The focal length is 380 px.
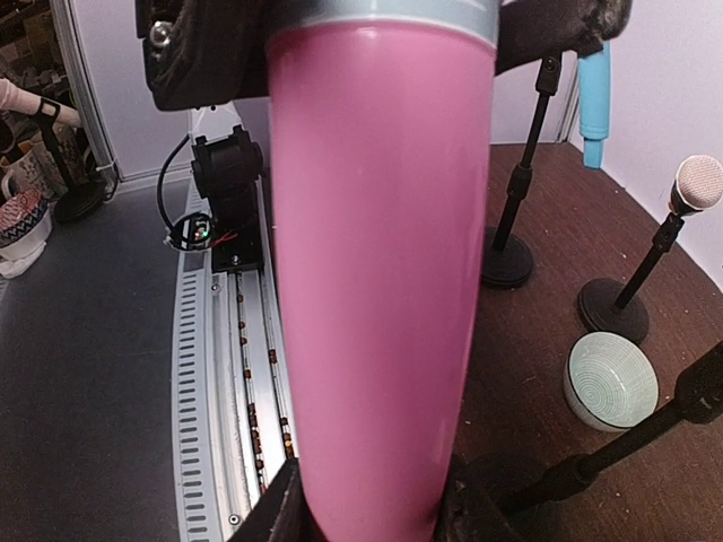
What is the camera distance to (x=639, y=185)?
65.4cm

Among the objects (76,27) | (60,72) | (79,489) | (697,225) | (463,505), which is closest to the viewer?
(463,505)

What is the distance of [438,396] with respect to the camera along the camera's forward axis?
0.202 ft

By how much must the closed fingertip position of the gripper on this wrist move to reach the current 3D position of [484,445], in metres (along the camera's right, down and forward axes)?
(0.110, 0.115, 0.236)

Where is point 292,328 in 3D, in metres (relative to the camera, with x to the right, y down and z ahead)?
(-0.012, 0.010, 0.061)

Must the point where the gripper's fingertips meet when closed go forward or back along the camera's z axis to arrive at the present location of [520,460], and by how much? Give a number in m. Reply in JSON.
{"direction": "forward", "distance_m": 0.223}

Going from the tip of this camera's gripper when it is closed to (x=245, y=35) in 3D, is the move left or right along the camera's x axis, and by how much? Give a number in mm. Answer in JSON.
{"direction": "left", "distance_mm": 20}

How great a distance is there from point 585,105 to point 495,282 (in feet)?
0.789

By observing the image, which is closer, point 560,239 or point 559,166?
point 560,239

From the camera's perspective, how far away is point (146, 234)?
517mm

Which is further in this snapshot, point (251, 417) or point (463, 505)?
point (251, 417)

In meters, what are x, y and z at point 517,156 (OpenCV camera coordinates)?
(0.307, -0.228, 0.718)

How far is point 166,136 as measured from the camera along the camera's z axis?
0.604m

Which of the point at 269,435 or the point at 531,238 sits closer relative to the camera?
the point at 269,435

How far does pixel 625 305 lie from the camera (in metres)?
0.414

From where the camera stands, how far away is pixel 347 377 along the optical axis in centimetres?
5.7

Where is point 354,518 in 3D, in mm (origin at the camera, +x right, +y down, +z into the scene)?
(-3, 50, 65)

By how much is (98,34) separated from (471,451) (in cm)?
77.4

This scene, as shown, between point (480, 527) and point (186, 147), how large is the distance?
2.367 ft

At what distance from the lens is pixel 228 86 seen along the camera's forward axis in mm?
67

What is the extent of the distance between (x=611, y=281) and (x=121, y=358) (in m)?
0.635

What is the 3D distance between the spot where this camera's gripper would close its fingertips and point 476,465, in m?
0.273

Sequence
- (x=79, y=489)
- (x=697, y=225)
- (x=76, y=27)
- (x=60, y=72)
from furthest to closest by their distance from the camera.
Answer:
(x=60, y=72), (x=697, y=225), (x=76, y=27), (x=79, y=489)

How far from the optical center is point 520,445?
325 millimetres

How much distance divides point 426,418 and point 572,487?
0.187m

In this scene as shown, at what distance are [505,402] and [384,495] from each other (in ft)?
1.121

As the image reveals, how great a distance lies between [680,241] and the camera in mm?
570
